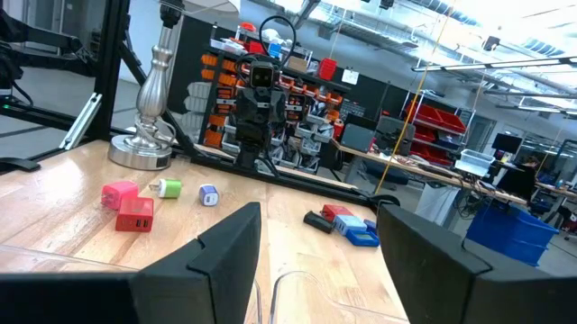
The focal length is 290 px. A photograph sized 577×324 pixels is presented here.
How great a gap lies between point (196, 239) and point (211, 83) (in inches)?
101.19

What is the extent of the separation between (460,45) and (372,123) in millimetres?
3405

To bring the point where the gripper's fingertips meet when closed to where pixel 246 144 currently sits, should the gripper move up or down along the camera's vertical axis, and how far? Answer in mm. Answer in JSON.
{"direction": "up", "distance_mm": 65}

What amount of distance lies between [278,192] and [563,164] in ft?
18.69

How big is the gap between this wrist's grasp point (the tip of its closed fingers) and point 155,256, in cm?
32.0

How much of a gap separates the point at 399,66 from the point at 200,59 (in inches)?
134.79

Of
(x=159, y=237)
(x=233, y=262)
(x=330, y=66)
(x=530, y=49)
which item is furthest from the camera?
(x=530, y=49)

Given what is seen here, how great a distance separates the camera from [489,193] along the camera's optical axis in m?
2.35

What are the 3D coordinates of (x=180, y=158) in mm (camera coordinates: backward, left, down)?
(-702, 263, -10)

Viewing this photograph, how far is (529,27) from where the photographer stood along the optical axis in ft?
12.77

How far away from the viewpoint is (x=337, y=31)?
4731 mm

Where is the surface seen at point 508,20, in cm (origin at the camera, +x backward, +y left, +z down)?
(-394.5, -298.9, -195.8)

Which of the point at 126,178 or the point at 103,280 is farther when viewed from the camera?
the point at 126,178

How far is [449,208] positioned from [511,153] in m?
1.94

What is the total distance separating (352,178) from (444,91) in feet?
10.89

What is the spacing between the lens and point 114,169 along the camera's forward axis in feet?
1.80

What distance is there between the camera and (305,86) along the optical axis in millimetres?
2138

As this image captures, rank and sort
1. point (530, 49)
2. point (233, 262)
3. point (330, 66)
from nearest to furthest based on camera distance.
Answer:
1. point (233, 262)
2. point (330, 66)
3. point (530, 49)

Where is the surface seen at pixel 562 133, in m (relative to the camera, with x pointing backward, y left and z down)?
(-4.594, -4.341, -0.468)

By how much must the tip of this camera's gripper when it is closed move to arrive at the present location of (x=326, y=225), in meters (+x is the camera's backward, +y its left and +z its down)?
(-0.453, -0.061, 0.102)

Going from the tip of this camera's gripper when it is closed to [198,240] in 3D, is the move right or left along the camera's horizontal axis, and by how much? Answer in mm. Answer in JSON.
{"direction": "left", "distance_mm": 33}

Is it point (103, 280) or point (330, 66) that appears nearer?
point (103, 280)

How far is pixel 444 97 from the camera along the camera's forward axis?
484.2 centimetres

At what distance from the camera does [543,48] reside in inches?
157.19

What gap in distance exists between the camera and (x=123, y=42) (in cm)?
61.4

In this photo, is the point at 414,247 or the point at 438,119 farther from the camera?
the point at 438,119

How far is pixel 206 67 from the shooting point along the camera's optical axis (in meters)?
2.49
